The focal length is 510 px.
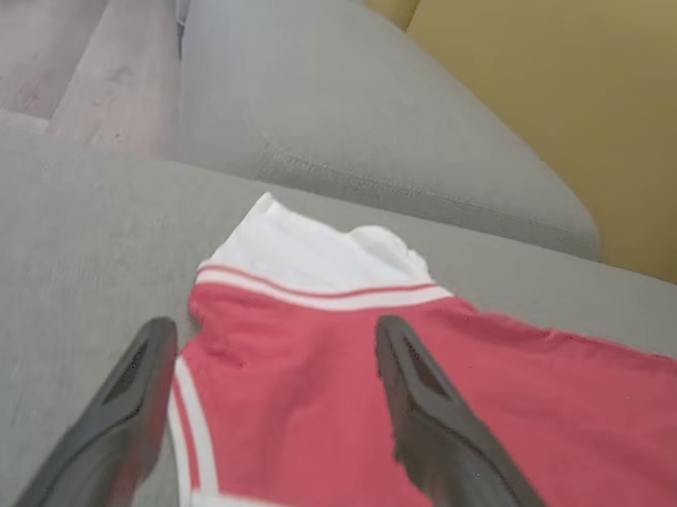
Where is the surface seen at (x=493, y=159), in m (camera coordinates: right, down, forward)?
(0.210, -0.128, 0.739)

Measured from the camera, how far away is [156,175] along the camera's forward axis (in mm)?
340

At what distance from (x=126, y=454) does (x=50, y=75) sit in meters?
1.41

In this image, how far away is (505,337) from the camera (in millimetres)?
313

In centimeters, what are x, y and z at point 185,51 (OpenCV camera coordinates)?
(-35.0, -46.3, 115.6)

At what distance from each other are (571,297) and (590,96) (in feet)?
2.01

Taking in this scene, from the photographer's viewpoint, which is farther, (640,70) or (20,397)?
(640,70)

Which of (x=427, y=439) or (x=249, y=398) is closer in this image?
(x=427, y=439)

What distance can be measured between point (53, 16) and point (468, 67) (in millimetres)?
1247

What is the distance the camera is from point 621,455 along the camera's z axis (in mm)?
271

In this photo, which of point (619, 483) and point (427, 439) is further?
point (619, 483)

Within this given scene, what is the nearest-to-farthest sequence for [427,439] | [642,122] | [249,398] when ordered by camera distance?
[427,439] → [249,398] → [642,122]

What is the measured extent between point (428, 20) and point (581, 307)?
4.126ft

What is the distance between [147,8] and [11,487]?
7.023 feet

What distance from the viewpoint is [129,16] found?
5.865 ft

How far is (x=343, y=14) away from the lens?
1149mm

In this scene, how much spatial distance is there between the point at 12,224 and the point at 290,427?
17.3 centimetres

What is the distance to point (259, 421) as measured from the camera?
197 mm

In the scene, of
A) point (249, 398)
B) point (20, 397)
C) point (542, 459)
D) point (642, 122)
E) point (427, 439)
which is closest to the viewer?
point (427, 439)

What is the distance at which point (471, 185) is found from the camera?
0.67 metres

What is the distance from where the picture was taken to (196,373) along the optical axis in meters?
0.20

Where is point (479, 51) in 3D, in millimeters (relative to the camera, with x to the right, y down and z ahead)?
(315, -456, 1226)

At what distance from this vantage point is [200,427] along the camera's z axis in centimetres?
18.8
